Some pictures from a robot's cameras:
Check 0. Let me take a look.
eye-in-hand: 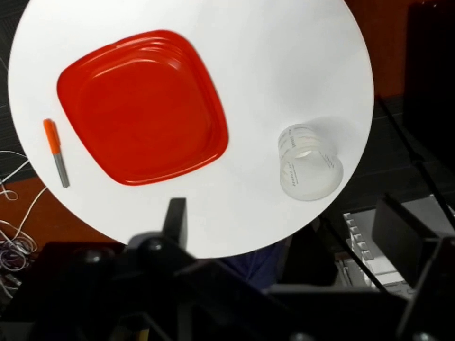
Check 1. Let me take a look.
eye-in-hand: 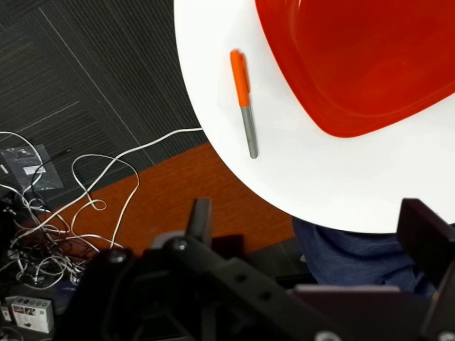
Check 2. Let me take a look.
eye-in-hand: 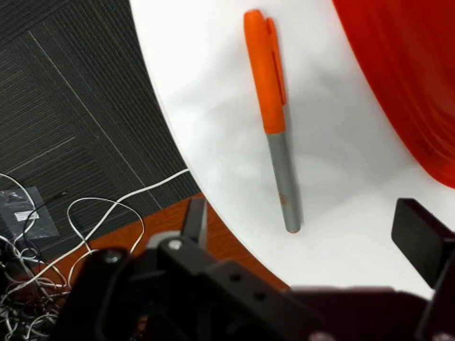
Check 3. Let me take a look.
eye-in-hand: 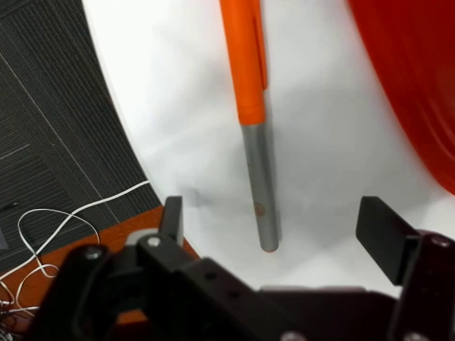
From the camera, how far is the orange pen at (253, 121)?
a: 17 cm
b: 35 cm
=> a
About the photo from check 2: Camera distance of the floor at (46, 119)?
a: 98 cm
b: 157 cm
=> a
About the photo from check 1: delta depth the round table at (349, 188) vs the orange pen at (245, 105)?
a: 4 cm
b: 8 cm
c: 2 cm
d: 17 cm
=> b
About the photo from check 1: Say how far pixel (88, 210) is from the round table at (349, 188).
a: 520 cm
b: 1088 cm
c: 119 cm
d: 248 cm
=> c
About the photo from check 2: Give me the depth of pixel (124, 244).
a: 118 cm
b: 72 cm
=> a
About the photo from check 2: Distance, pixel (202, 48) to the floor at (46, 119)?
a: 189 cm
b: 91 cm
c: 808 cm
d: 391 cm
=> b
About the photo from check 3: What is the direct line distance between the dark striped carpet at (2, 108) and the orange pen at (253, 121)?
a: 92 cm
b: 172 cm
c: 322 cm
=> a
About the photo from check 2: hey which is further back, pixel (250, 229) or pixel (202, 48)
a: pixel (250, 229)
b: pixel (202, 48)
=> a
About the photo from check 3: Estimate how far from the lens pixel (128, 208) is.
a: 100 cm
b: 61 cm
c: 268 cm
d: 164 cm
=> a
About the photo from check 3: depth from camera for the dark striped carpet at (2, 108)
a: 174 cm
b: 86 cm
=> b
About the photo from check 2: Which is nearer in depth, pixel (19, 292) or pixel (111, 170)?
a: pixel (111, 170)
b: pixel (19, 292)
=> a
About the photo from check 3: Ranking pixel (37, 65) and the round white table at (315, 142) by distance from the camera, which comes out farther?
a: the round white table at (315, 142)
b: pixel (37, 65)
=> b
